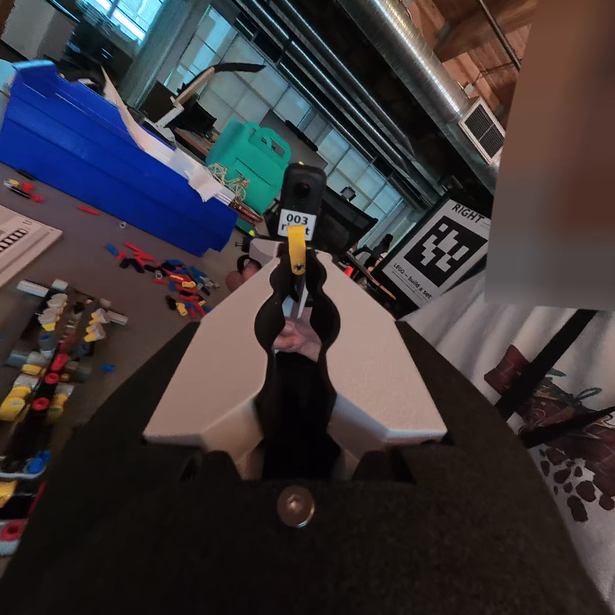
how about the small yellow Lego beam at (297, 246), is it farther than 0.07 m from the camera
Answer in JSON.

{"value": true}

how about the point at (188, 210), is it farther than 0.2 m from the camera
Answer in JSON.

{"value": true}

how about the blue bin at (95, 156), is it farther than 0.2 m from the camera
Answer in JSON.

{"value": true}

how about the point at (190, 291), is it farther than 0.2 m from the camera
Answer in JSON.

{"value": true}

